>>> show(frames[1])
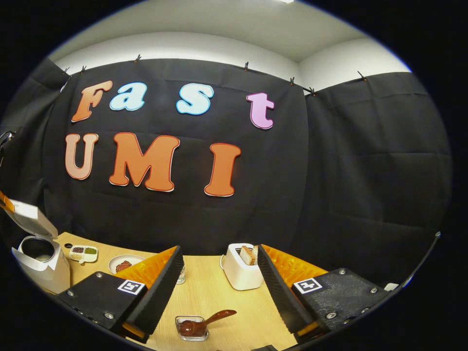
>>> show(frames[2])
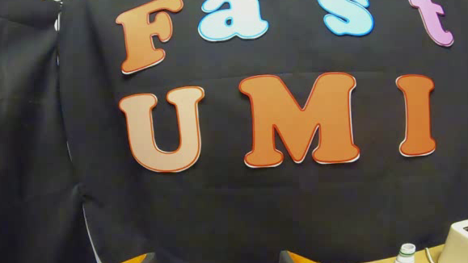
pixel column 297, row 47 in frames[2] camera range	29.8 inches.
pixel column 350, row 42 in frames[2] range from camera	28.4 inches.
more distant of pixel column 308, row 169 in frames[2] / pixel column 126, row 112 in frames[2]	Pixel column 126, row 112 in frames[2].
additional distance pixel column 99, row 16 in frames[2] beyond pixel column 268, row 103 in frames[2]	5.2 inches.
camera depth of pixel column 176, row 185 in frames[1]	29.6 inches.
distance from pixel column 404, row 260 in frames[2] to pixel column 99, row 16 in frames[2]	55.3 inches.
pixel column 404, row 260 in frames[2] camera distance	16.5 inches.
